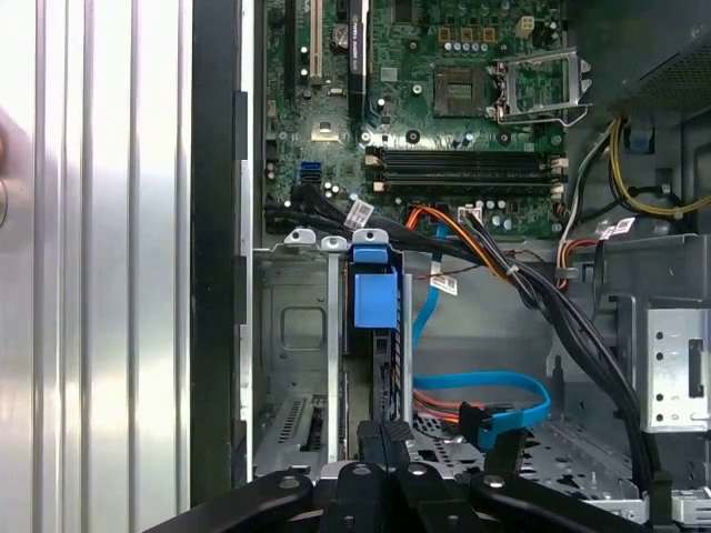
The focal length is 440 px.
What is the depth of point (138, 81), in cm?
37.5
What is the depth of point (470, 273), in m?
0.379
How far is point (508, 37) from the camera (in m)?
0.360
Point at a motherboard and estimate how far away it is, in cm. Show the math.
Pixel: (406, 104)
Edge pixels: (265, 114), (564, 120)
Apparent size = sqrt((564 - 265)^2 + (120 - 114)^2) = 299 px
Actual size ≈ 23.6 cm
Distance = focal length * actual size / apparent size = 440 * 23.6 / 299 = 34.7 cm
